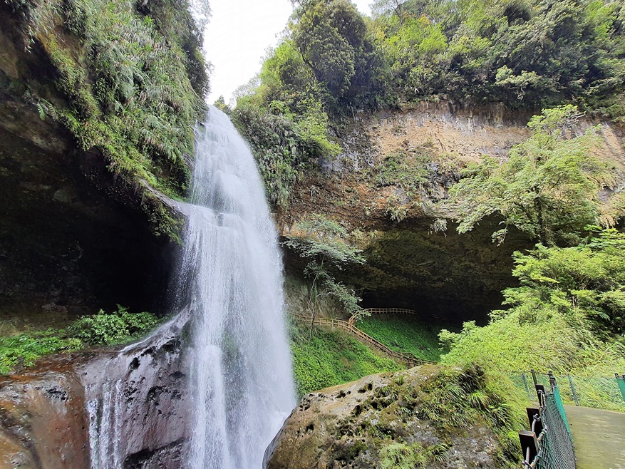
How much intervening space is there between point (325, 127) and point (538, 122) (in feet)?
26.3

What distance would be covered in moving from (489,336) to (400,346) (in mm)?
7358

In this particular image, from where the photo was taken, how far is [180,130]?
8491 millimetres

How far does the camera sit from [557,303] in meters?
6.58

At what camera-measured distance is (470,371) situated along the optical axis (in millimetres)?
2903

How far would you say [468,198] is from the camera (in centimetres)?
1066

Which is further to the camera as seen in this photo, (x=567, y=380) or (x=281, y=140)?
(x=281, y=140)

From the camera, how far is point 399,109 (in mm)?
14012

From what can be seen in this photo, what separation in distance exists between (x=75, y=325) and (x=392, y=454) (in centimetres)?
674

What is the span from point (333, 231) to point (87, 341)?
8064 mm

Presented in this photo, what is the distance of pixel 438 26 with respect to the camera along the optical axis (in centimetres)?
1523

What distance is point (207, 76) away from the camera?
37.3 ft

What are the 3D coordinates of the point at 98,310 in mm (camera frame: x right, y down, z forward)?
(-5439, 1963, 7480)

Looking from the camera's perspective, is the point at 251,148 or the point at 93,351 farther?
the point at 251,148

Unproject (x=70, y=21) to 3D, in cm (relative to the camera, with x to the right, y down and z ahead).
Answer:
(-443, -392, 552)

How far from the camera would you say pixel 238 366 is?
7.43m

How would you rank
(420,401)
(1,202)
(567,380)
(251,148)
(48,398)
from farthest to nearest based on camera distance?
(251,148) → (1,202) → (567,380) → (48,398) → (420,401)

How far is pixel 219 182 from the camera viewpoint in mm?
9250

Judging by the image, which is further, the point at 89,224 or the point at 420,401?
the point at 89,224

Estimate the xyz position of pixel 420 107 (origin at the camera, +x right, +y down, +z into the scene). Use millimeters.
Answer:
(5613, -6450, 13954)

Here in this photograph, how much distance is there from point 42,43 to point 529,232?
43.4 feet

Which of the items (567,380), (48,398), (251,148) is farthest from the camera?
(251,148)

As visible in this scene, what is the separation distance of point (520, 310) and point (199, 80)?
13439 mm
